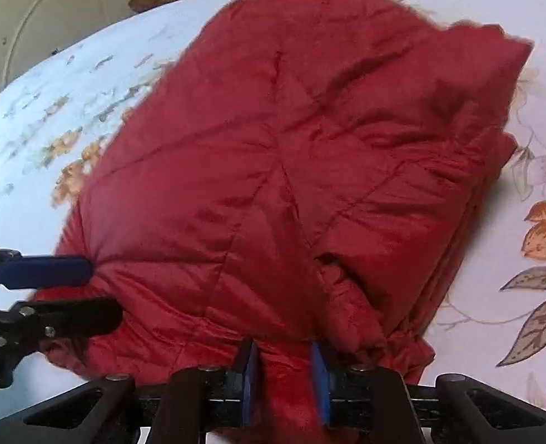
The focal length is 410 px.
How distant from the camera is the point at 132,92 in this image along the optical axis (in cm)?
48.9

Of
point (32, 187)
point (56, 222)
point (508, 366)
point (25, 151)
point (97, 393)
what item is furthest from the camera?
point (25, 151)

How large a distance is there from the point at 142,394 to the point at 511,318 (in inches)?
6.19

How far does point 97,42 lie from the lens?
797 mm

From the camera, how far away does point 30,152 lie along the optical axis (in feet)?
1.668

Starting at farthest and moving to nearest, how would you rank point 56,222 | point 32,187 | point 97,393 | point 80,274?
point 32,187
point 56,222
point 80,274
point 97,393

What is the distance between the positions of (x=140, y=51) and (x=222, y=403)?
25.61 inches

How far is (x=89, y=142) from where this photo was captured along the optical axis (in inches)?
17.15

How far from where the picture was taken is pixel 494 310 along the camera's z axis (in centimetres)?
16.7

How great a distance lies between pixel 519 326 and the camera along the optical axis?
157 mm

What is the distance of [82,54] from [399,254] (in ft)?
2.850

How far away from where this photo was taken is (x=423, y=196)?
153 mm

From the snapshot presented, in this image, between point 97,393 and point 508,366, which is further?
point 508,366

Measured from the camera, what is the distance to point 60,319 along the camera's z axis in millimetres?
174

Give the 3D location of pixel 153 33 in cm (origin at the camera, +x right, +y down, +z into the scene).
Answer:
(-21.3, -33.5, 65.7)

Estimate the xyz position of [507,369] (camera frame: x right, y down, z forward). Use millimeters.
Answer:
(100, 61, 147)

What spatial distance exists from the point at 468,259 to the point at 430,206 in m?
0.057

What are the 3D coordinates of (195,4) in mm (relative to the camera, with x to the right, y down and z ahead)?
(-147, -412, 693)

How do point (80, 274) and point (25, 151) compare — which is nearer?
point (80, 274)

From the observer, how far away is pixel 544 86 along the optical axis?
0.828 ft

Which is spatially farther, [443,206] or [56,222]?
[56,222]

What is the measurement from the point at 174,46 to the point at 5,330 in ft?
1.673

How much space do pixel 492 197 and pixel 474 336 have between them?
0.279ft
